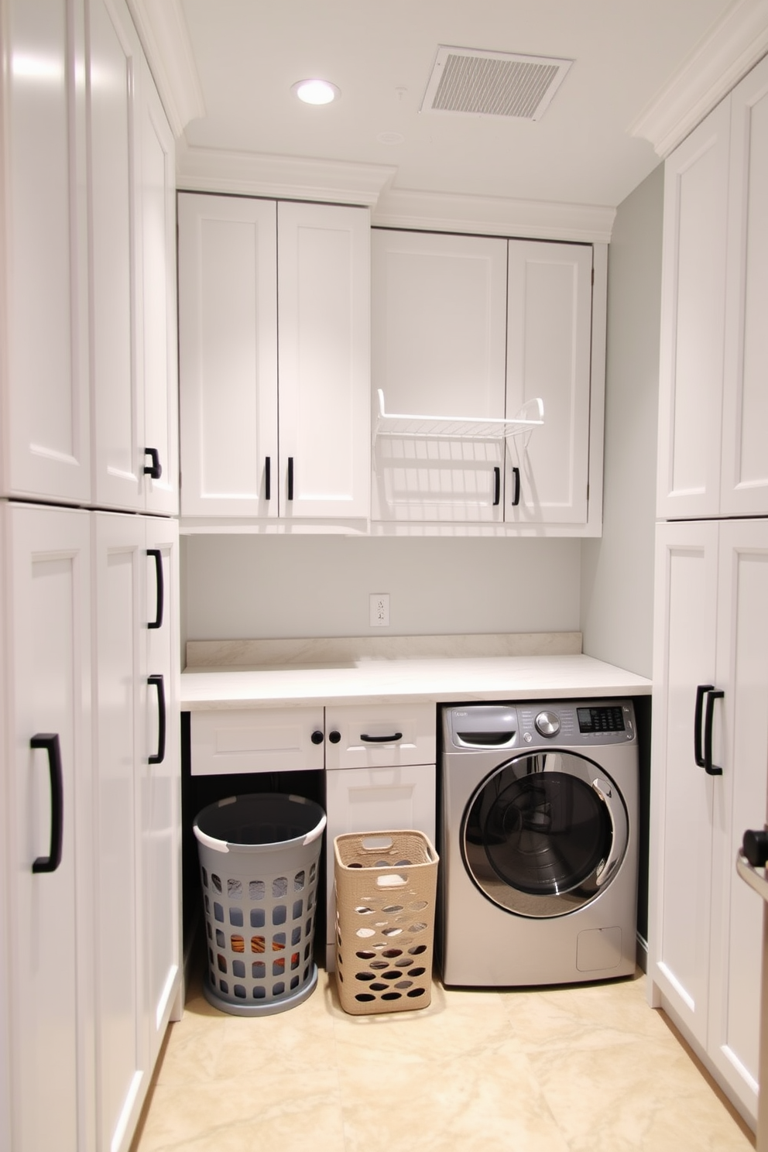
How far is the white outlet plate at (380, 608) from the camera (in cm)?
268.2
